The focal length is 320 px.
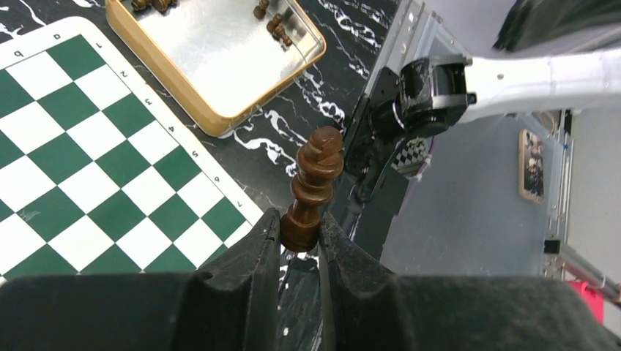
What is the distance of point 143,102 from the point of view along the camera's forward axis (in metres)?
0.336

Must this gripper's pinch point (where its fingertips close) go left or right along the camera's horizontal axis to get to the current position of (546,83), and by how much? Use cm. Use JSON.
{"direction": "right", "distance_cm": 26.4}

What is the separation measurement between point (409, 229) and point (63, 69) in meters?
0.470

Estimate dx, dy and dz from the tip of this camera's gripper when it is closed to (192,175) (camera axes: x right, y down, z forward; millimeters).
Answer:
(-120, -22, 196)

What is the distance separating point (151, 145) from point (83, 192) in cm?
7.6

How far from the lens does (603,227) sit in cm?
78.9

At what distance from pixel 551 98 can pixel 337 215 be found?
0.278 m

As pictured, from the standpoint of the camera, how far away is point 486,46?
61.9 centimetres

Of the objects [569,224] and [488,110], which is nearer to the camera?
[488,110]

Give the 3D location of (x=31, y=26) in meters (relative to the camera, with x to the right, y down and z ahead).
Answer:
(-0.264, -0.147, 0.303)

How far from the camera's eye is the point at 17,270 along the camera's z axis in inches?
10.42

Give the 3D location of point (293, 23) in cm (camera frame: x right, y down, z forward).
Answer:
(-1.5, -20.5, 41.6)

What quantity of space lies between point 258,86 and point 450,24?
446mm

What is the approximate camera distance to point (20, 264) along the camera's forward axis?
0.872 feet

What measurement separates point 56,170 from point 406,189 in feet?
1.440

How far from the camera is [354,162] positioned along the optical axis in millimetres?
446

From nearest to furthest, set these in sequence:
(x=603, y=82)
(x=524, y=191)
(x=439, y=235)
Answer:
(x=603, y=82) < (x=439, y=235) < (x=524, y=191)

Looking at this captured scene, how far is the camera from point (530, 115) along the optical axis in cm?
71.1

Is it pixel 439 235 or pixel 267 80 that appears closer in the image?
pixel 267 80

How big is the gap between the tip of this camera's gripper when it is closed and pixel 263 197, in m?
0.236

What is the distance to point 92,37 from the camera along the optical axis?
0.325 meters

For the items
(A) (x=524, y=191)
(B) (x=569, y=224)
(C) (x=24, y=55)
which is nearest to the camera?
(C) (x=24, y=55)

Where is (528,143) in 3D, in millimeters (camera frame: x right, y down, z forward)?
(474, -74, 665)

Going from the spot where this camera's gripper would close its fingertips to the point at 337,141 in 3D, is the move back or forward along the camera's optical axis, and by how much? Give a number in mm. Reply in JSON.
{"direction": "back", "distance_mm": 47}

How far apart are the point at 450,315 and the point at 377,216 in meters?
0.436

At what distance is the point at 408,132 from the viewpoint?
0.407 metres

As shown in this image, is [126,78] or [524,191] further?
[524,191]
